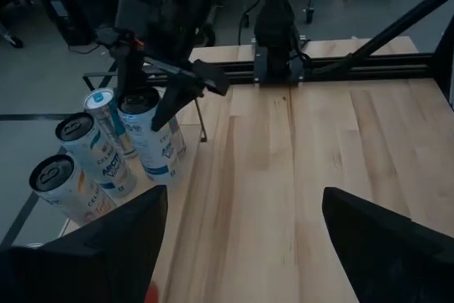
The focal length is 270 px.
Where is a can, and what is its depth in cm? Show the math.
Pixel: (60, 182)
Endpoints: (56, 207), (87, 176)
Apparent size = √((87 − 56)² + (207 − 176)²) = 44 px
Actual size ≈ 5.1 cm
Distance from the camera = focal length × actual size / apparent size = 270 × 5.1 / 44 = 31.3 cm
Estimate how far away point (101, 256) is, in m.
0.054
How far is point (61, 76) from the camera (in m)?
2.505
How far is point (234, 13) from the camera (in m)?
2.785
